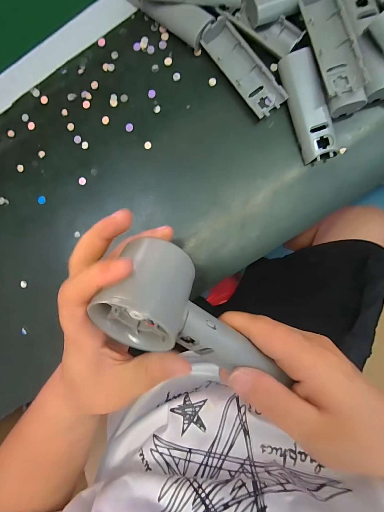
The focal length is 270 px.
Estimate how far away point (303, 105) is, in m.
0.25
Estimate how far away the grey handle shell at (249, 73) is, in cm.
27.0
